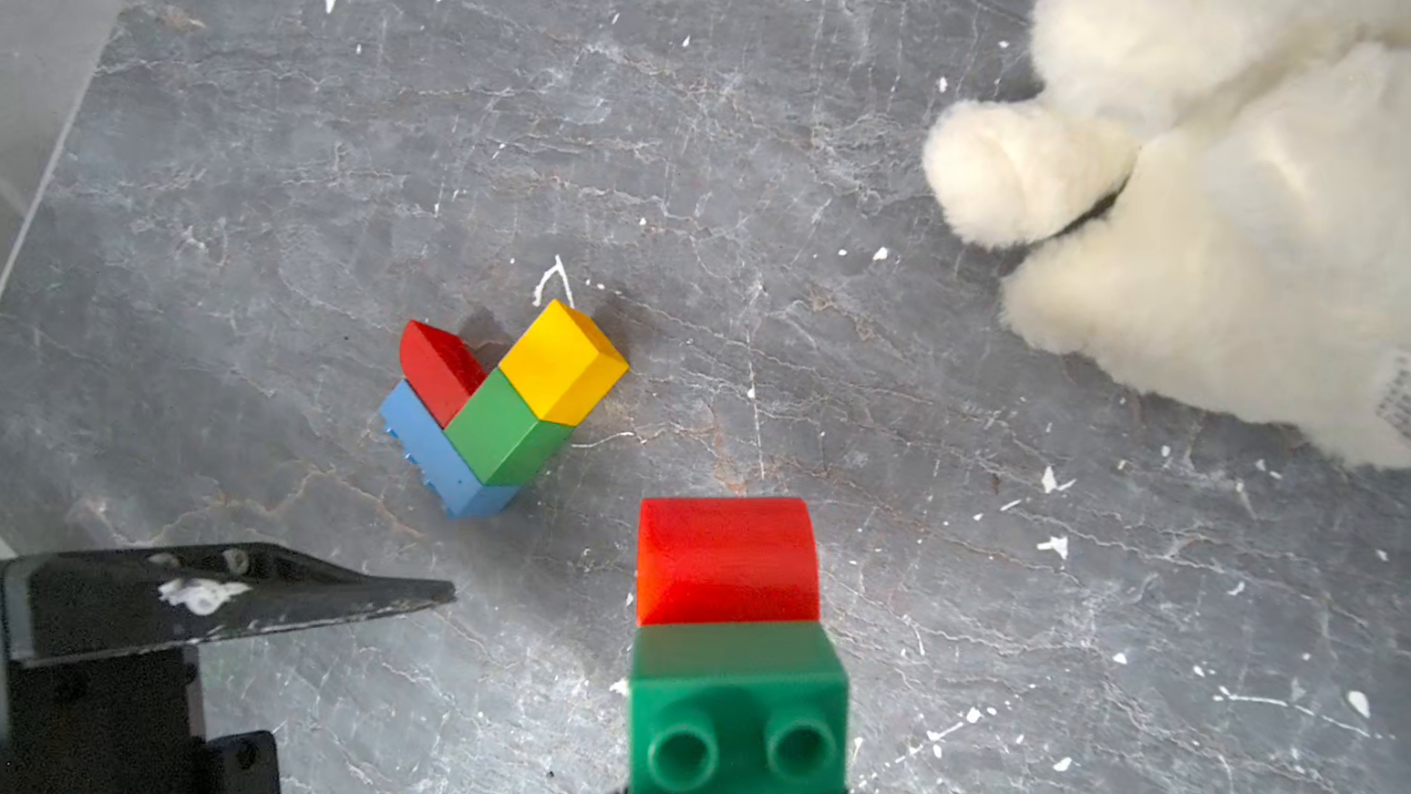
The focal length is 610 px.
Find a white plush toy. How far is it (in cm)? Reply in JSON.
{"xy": [1346, 108], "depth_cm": 12.2}
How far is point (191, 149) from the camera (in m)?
0.356
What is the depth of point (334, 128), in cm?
33.1
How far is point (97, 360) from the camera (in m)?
0.374
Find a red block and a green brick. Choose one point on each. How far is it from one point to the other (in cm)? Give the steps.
Red block: at (441, 366), depth ≈ 27.6 cm
Green brick: at (496, 431), depth ≈ 26.8 cm
Gap across the image ≈ 3.9 cm
Depth gap = 27.6 - 26.8 = 0.8 cm
Total distance = √(gap across the image² + depth gap²) = √(3.9² + 0.8²) = 4.0 cm
